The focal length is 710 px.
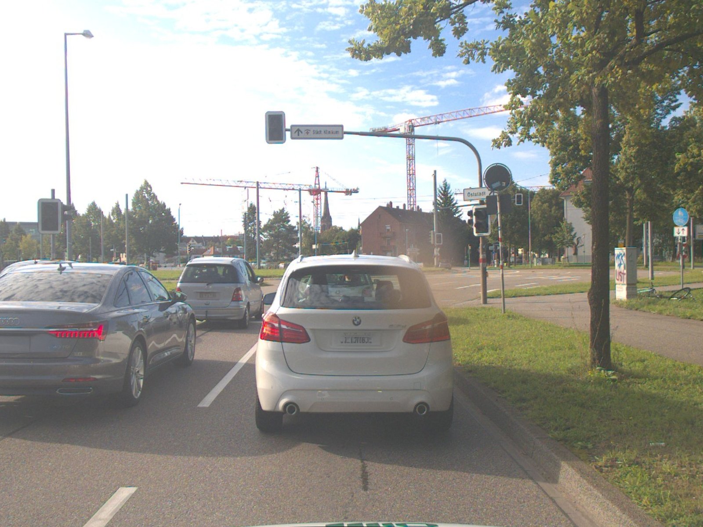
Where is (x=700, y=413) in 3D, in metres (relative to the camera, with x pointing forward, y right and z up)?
(6.21, 3.04, -1.24)

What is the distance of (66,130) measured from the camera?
86.6ft

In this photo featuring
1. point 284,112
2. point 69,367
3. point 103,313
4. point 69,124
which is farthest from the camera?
point 69,124

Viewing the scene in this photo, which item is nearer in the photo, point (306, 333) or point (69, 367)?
point (306, 333)

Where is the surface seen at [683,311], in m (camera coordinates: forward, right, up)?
(15.92, 7.42, -1.02)

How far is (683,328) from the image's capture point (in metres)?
13.0

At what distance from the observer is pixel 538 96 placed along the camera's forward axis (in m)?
9.97

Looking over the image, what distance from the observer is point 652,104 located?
32.6 ft

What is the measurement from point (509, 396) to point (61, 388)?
432cm

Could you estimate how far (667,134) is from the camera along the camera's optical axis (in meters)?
30.3

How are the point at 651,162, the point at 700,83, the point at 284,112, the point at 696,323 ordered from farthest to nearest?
1. the point at 651,162
2. the point at 284,112
3. the point at 696,323
4. the point at 700,83

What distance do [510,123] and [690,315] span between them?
838 cm

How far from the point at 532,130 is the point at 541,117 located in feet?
2.34

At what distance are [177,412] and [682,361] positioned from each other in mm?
6156

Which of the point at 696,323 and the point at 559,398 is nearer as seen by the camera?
the point at 559,398

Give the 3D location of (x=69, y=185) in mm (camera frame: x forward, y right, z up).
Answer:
(26416, -10553, 2804)

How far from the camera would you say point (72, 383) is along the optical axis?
6.55 meters

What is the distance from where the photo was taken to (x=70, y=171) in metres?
26.5

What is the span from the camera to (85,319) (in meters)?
6.65

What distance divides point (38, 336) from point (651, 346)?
8628 mm

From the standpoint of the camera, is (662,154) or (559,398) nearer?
(559,398)

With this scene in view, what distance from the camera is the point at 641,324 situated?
14.1 meters

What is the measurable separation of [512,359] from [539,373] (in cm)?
108
